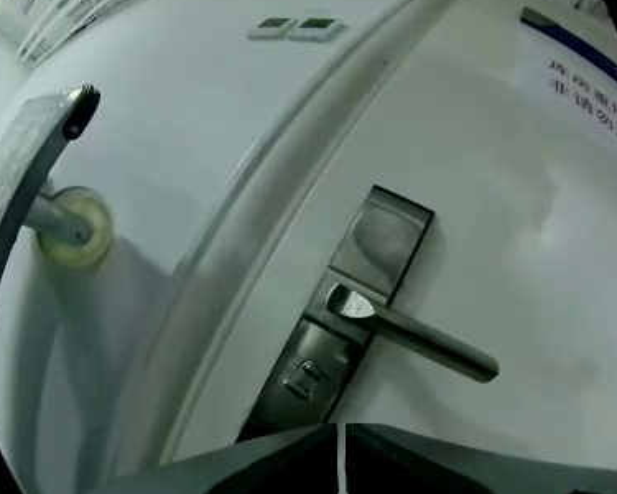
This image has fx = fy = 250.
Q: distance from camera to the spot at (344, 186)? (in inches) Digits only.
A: 11
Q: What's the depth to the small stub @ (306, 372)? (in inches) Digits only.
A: 8
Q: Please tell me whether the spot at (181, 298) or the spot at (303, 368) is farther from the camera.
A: spot at (181, 298)
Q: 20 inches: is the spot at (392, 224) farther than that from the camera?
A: no
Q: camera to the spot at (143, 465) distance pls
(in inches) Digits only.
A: 8
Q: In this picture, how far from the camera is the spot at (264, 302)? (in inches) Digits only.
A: 9
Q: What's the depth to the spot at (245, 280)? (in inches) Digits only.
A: 10
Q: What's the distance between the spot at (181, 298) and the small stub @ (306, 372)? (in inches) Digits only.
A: 7
